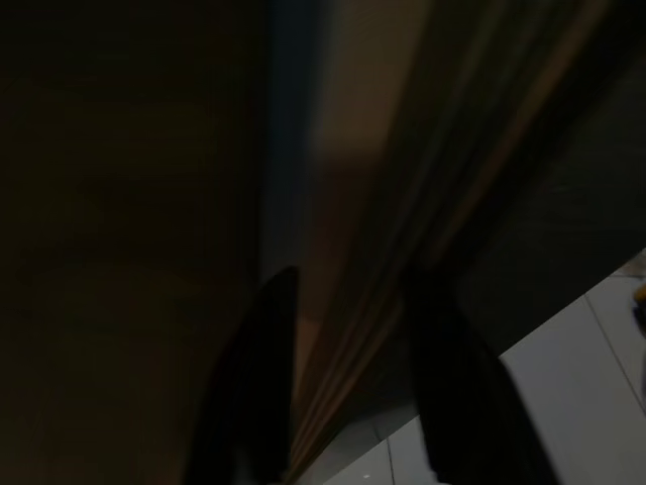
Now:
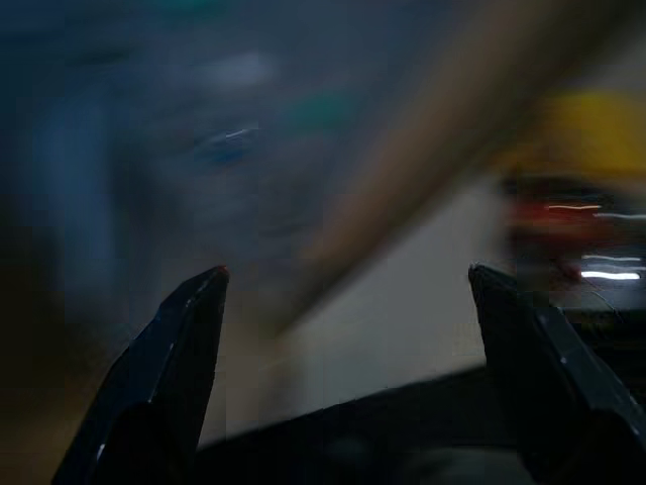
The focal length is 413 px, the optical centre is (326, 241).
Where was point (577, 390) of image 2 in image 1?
on the gripper
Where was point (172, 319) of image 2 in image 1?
on the gripper
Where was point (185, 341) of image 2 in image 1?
on the gripper
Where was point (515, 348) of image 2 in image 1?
on the gripper
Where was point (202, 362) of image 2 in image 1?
on the gripper
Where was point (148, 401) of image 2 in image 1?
on the gripper
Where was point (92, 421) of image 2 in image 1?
on the gripper
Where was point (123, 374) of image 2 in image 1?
on the gripper
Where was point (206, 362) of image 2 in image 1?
on the gripper
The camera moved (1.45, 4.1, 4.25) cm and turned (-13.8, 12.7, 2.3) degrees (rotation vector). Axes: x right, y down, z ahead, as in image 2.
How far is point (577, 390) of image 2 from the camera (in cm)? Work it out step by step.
In image 1: it moves with the camera, so can't triangulate
Depth ~ 6.5 cm
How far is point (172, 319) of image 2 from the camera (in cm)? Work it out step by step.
In image 1: it moves with the camera, so can't triangulate
Depth ~ 7.9 cm
